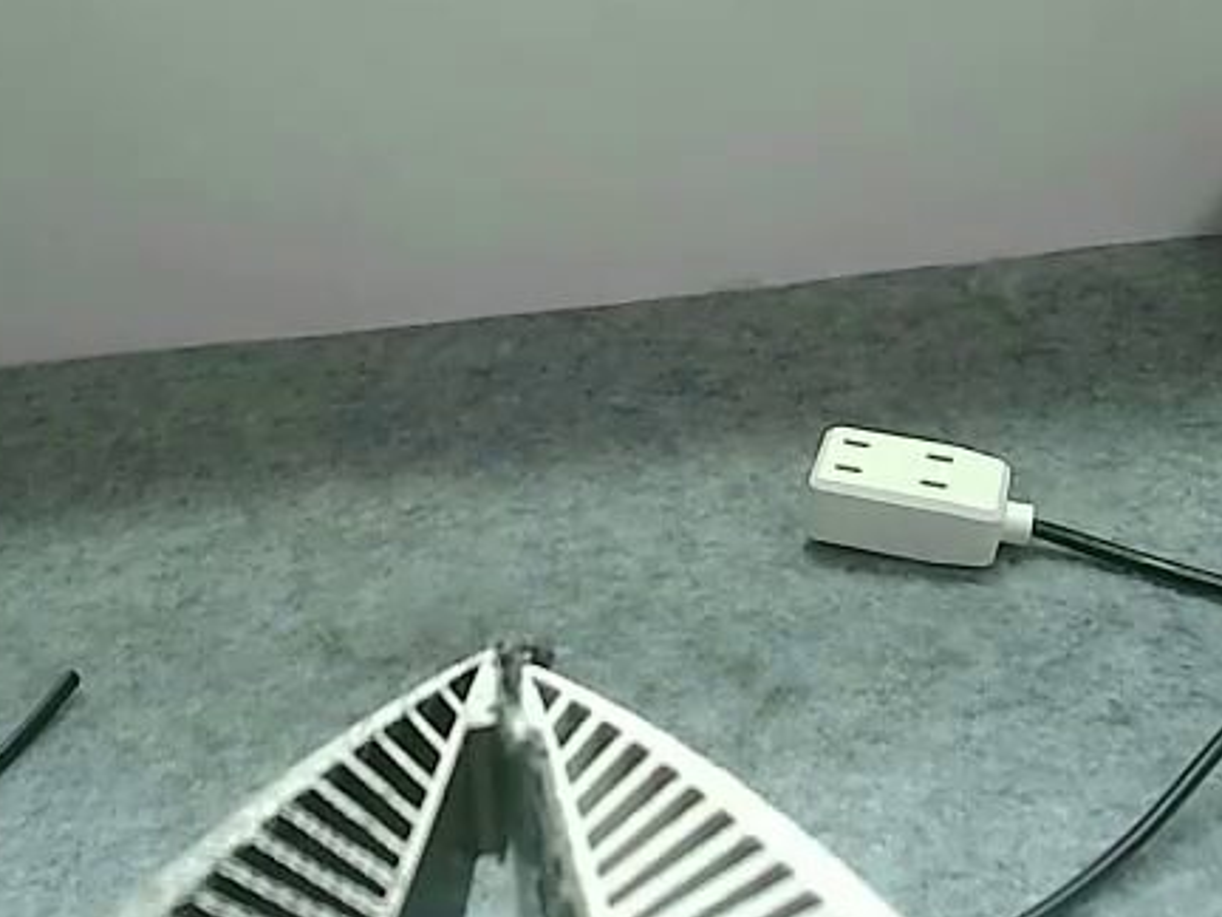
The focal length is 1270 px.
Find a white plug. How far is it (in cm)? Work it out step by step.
Position in the image: (889, 493)
Edges: (809, 478), (1034, 522)
Size in the image = sqrt((1034 - 809)^2 + (522 - 478)^2) = 229 px
Actual size ≈ 5.7 cm
Distance = focal length * actual size / size in the image = 1270 * 5.7 / 229 = 31.6 cm
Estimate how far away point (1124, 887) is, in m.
0.246
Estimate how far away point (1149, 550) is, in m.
0.325
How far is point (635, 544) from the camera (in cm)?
35.5
